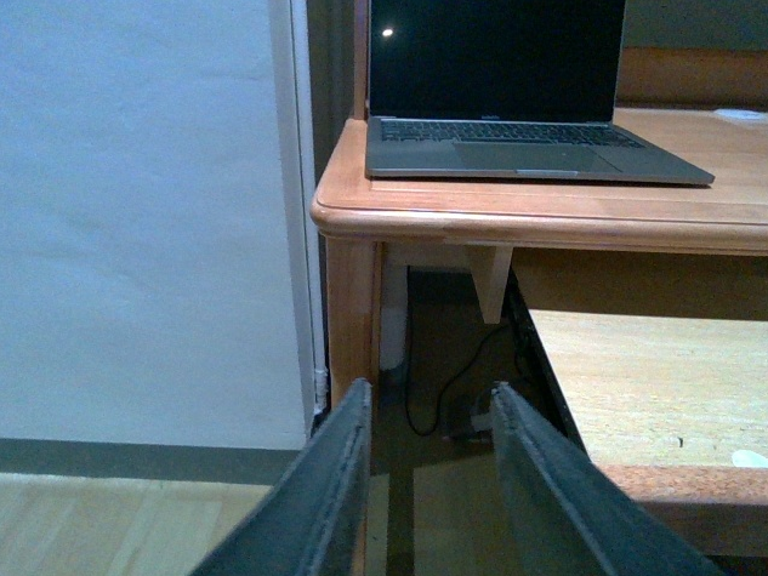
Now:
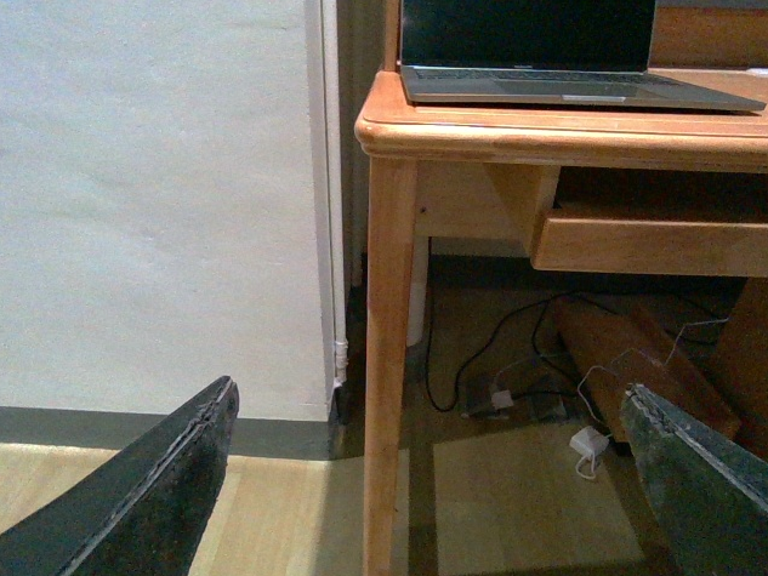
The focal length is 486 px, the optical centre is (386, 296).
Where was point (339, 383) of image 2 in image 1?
[319, 410]
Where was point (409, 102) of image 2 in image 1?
[367, 175]
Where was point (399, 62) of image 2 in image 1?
[368, 107]
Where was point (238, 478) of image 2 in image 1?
[219, 505]
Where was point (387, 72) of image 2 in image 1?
[356, 120]
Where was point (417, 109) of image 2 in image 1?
[374, 185]
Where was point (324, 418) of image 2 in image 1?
[303, 447]
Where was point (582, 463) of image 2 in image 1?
hidden
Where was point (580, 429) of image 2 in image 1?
hidden
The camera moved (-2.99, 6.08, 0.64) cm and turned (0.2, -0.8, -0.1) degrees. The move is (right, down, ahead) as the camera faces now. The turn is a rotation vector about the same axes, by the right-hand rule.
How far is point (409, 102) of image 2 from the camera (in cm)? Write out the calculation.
In image 1: (367, 175)
Lens distortion: small
Without the rotation = (367, 175) rotated by (-0.2, 0.8, 0.1) degrees = (374, 177)
Disparity in y = 177 - 102 = 75 px
Pixels from centre = 177 - 296 = -119 px
Depth = (focal length × move down - pixels from centre × move ahead) / disparity = (486 × 6.08 - (-119) × 0.64) / 75 = (2954.88 - (-76.16)) / 75 = 3031.04 / 75 = 40.4 cm
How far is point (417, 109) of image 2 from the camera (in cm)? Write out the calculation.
In image 1: (374, 185)
Lens distortion: small
Without the rotation = (374, 185) rotated by (-0.2, 0.8, 0.1) degrees = (381, 187)
Disparity in y = 187 - 109 = 78 px
Pixels from centre = 187 - 296 = -109 px
Depth = (focal length × move down - pixels from centre × move ahead) / disparity = (486 × 6.08 - (-109) × 0.64) / 78 = (2954.88 - (-69.76)) / 78 = 3024.64 / 78 = 38.8 cm
